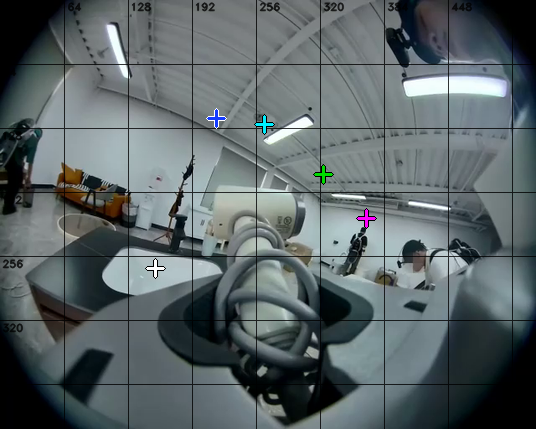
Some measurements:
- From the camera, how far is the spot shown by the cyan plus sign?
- ~2.39 m
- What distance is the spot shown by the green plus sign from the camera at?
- ~3.79 m
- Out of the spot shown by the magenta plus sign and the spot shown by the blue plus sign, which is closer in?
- the spot shown by the blue plus sign
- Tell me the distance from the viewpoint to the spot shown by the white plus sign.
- ~0.34 m
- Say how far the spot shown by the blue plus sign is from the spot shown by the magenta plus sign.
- ~5.78 m
